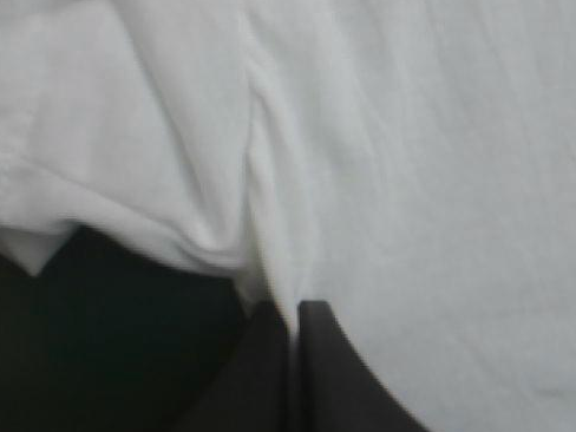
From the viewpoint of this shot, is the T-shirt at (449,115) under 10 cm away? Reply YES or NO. NO
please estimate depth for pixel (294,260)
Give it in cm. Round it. About 12 cm
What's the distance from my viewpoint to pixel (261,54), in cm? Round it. About 12 cm
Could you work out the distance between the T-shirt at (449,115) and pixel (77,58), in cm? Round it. About 8 cm
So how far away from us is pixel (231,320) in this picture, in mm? About 124 mm
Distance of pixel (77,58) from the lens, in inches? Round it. About 5 in
